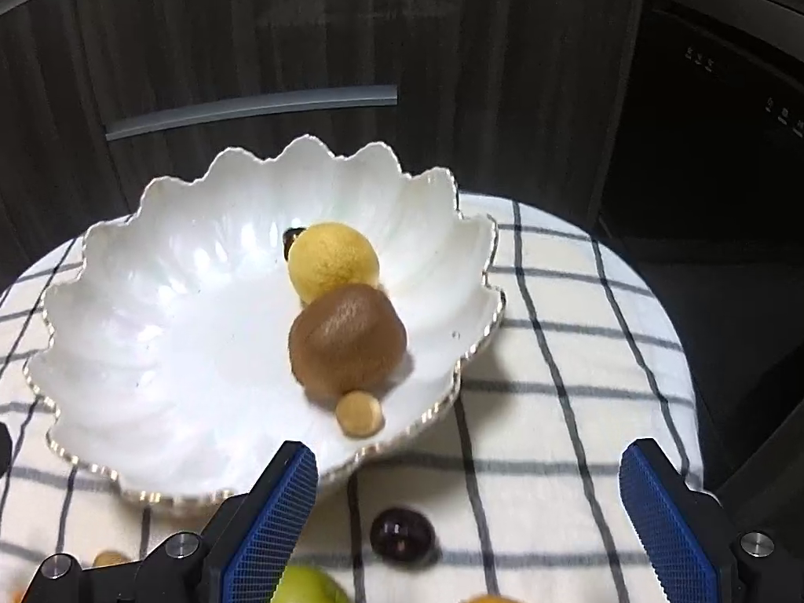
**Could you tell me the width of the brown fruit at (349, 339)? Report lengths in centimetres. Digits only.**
6.3

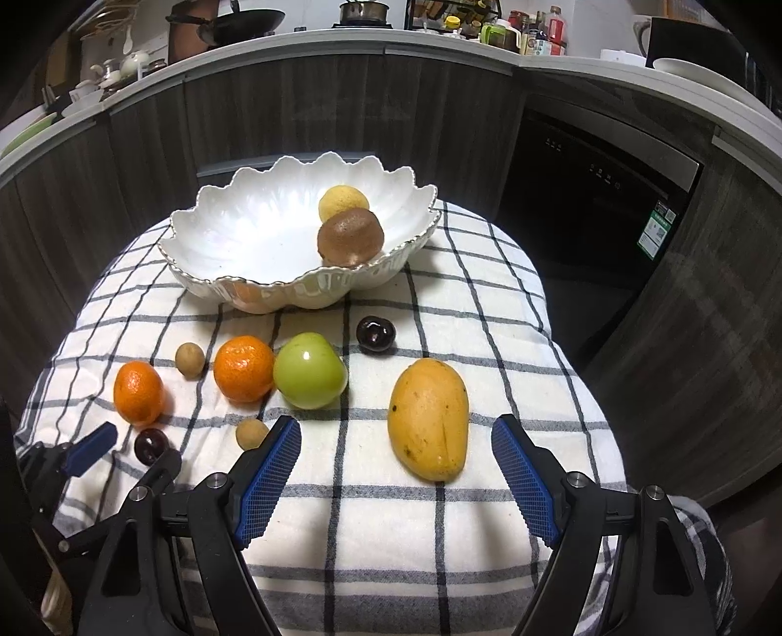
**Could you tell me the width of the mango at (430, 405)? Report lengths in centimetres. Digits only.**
4.8

